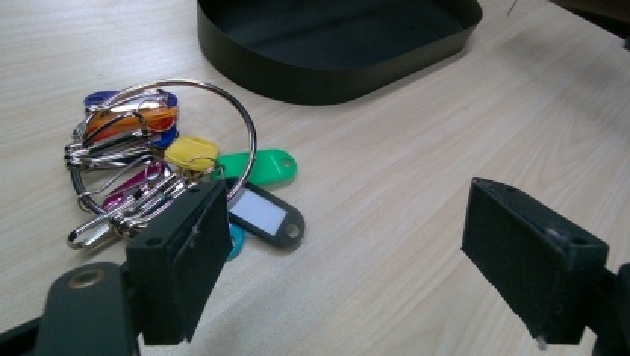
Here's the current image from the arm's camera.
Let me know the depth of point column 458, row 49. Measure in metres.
0.312 metres
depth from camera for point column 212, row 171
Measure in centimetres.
15.9 centimetres
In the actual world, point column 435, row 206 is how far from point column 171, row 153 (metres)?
0.149 metres
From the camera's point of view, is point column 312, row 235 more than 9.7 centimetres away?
yes
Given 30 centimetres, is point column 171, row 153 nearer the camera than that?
yes
